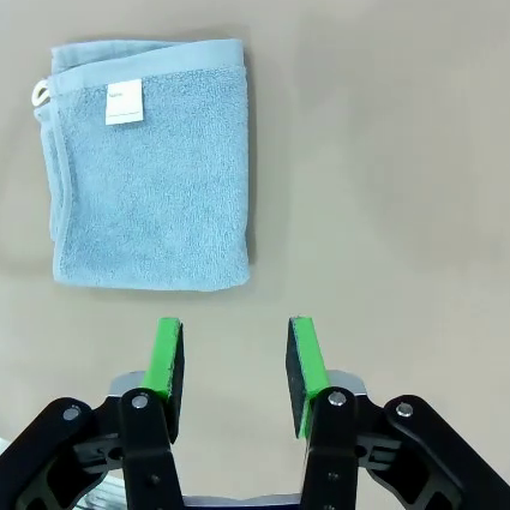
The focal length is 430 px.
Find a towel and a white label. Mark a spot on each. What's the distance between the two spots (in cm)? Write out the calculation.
Towel: pixel (150, 192), depth ≈ 33.6 cm
White label: pixel (123, 95), depth ≈ 31.5 cm
Difference in the image plane ≈ 7.6 cm
Depth difference = 33.6 − 31.5 = 2.1 cm
Straight-line distance = √(difference in the image plane² + depth difference²) = √(7.6² + 2.1²) = 7.9 cm
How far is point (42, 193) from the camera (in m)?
0.374
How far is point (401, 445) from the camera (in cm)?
8.9
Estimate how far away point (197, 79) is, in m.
0.299
